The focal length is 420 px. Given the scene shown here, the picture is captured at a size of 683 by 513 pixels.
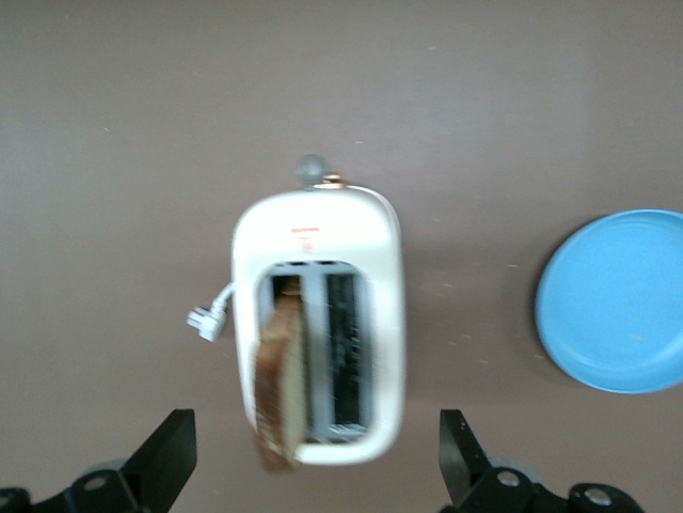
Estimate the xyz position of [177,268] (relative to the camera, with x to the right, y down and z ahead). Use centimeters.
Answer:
(-20.0, 0.9, 49.3)

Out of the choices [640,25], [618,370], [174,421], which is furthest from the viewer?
[618,370]

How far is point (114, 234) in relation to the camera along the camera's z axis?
49.3 cm

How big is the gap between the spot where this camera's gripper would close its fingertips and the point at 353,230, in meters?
0.164

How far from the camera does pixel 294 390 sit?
280 millimetres

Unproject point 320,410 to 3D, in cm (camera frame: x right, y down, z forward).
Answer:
(-2.0, 12.1, 33.4)

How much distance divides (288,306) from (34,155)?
402 millimetres

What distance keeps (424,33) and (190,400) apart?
0.505 metres

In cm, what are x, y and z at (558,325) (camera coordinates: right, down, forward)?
(23.5, 7.0, 45.2)

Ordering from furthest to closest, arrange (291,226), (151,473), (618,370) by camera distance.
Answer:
1. (618,370)
2. (291,226)
3. (151,473)

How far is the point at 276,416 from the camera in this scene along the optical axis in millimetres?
249

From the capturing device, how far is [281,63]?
443 mm

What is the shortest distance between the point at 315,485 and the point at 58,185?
487 millimetres

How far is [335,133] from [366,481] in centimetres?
42.5

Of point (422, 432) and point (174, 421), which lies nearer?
point (174, 421)

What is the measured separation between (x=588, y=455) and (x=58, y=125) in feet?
2.405

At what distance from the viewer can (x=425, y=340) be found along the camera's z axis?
1.575 feet

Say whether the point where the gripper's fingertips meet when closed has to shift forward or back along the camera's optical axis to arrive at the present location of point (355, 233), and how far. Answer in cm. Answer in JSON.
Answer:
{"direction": "forward", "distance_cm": 14.0}

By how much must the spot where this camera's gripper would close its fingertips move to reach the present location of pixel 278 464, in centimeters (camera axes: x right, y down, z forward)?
(-3.2, 6.7, 9.7)

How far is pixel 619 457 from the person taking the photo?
1.581 ft

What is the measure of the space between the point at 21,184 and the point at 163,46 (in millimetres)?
241

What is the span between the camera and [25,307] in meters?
0.520

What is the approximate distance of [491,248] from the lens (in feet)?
1.495

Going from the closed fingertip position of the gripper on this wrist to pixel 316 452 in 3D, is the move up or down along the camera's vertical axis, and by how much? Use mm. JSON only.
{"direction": "down", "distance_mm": 93}

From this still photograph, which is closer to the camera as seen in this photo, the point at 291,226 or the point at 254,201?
the point at 291,226

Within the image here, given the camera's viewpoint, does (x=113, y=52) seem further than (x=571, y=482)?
No

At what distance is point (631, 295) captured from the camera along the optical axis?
17.44 inches
